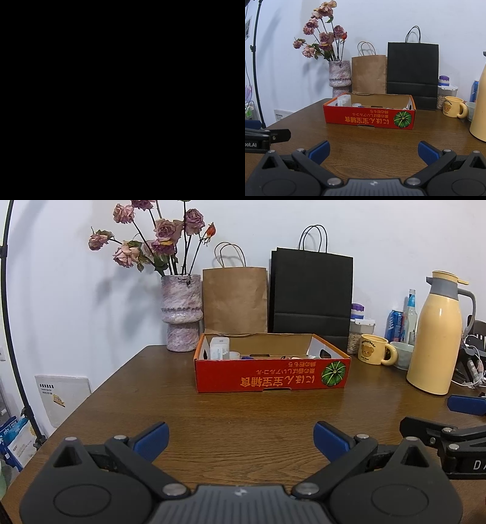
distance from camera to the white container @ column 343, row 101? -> 533 mm.
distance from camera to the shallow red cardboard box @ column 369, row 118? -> 449 mm.
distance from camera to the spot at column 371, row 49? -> 761 mm.
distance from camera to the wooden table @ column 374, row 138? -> 381 mm.
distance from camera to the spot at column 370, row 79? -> 730 mm.
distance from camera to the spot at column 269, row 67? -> 1105 mm.
